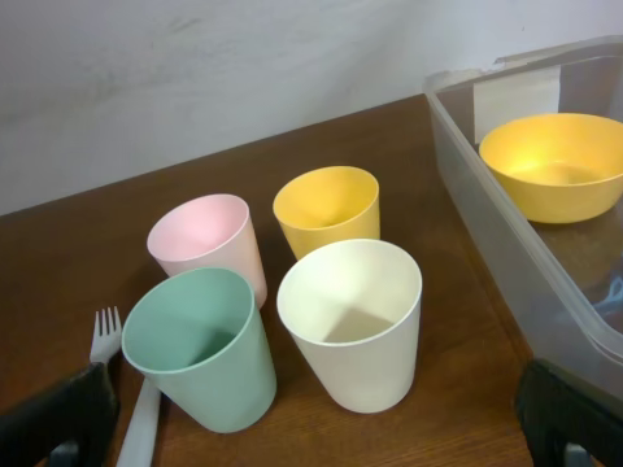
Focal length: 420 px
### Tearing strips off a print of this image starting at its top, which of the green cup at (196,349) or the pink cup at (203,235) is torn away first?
the pink cup

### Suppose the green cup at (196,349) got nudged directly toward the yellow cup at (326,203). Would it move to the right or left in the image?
right

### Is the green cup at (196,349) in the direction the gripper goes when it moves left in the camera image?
yes

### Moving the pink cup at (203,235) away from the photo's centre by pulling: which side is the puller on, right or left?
left

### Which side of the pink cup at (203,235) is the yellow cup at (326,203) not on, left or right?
left

